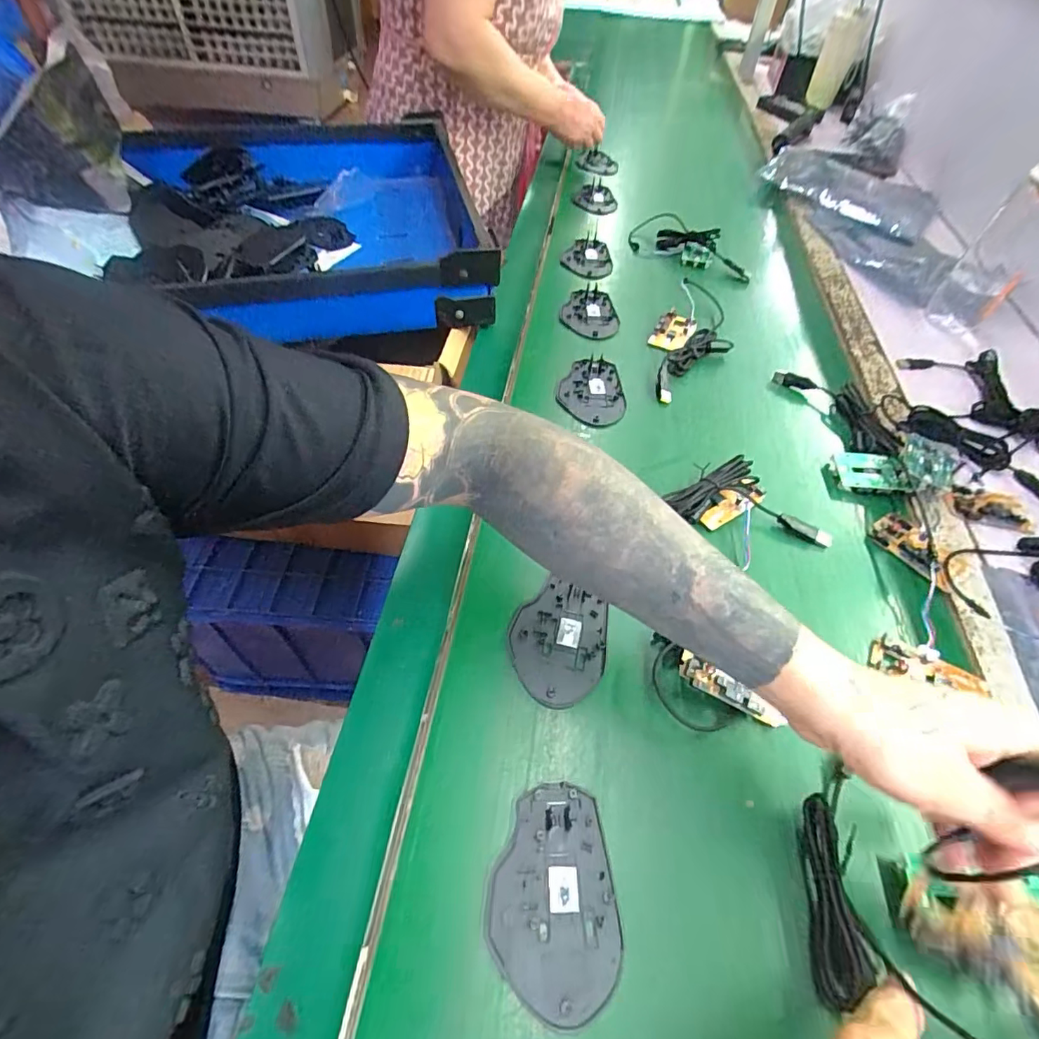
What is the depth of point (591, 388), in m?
0.584
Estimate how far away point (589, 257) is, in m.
0.782
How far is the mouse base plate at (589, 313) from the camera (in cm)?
69.0
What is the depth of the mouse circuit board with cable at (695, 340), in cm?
65.4
